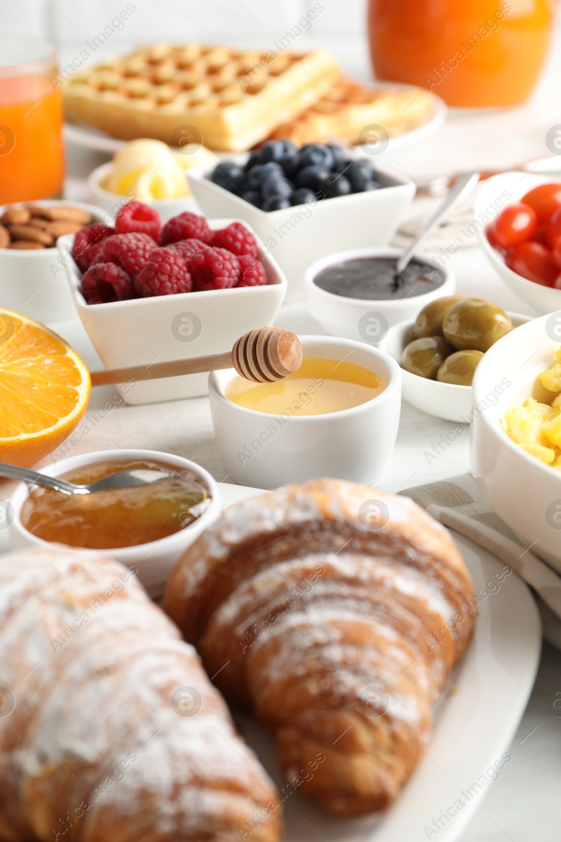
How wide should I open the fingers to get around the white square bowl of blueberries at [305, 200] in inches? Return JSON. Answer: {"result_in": 4.3}
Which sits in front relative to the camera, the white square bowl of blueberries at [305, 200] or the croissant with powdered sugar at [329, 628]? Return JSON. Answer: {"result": "croissant with powdered sugar"}
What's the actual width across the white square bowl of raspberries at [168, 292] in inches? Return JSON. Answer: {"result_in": 3.7}
